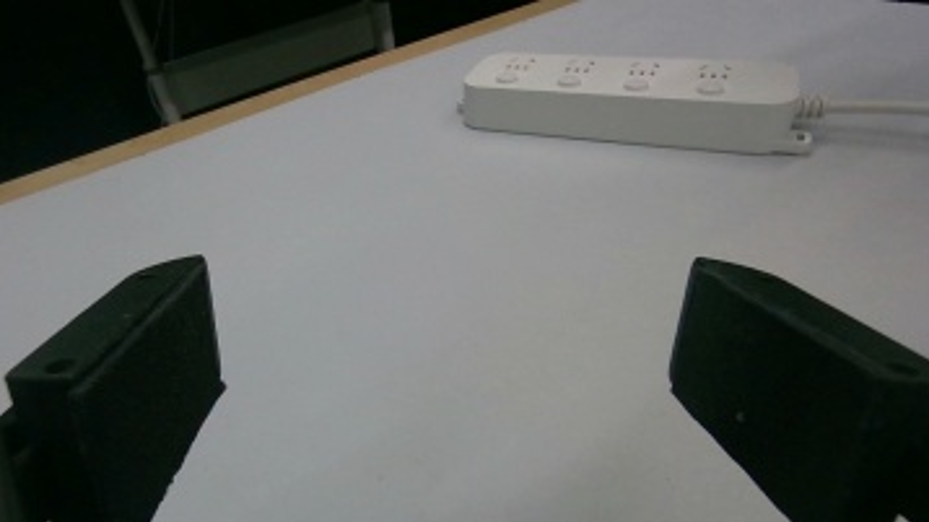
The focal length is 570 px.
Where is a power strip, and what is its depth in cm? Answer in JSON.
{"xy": [670, 102], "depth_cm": 33.9}
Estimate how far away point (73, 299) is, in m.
0.32
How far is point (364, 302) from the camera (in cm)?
27.9
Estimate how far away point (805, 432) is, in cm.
7.5
